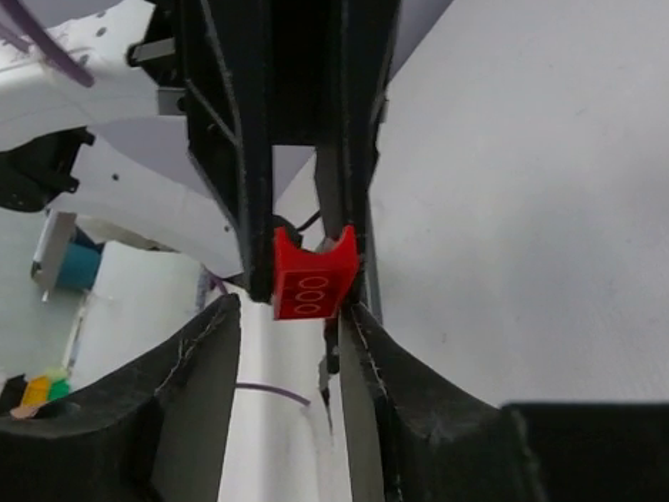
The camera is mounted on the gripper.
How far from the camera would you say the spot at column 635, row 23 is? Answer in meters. 0.409
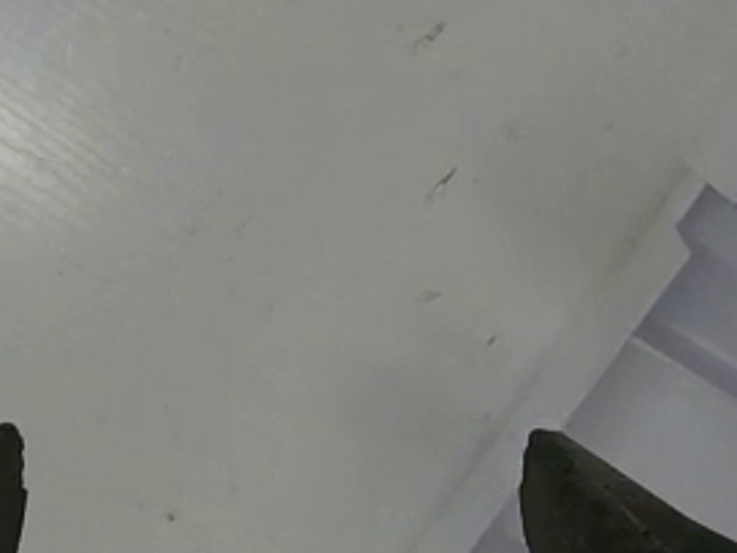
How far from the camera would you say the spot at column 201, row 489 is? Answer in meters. 0.297
